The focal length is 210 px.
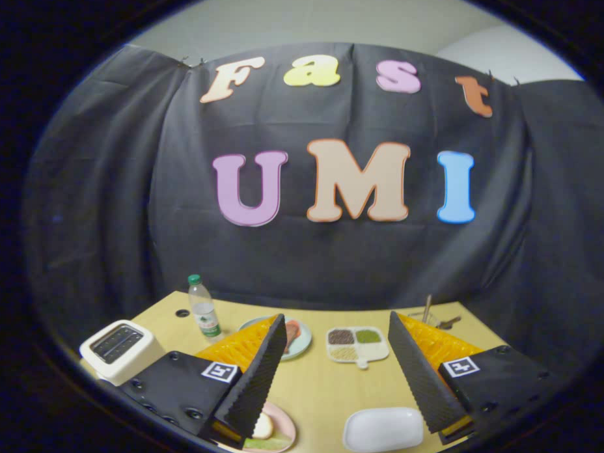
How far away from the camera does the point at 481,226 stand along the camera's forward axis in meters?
0.62

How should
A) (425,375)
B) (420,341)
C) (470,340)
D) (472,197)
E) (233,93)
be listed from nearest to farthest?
(425,375)
(420,341)
(470,340)
(472,197)
(233,93)

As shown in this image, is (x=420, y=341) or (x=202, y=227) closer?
(x=420, y=341)

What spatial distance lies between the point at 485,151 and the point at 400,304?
84.0 centimetres

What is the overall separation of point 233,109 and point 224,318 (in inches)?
36.90

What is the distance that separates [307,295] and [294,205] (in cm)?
39.8

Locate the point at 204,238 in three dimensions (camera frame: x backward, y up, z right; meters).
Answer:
(-0.833, -0.053, -0.415)

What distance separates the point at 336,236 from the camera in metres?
0.76

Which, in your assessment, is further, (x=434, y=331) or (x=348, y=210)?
(x=348, y=210)

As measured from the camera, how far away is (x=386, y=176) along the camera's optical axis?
2.276 ft

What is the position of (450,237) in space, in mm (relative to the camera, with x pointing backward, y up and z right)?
(-676, -47, 567)

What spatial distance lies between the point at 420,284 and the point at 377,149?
2.034 feet

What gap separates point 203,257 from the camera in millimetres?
842

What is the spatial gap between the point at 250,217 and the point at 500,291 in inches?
45.73

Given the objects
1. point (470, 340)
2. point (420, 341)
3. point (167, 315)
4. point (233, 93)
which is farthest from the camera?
point (233, 93)

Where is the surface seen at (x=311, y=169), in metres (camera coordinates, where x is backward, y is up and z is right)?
(-0.734, 0.232, 0.028)

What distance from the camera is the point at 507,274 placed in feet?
1.94

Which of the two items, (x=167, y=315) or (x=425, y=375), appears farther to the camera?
(x=167, y=315)

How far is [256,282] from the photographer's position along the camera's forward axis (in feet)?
2.71

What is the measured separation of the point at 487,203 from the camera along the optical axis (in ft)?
2.01

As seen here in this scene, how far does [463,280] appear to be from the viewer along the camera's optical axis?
0.65 m

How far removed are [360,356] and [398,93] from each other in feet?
3.42

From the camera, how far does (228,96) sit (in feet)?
2.52
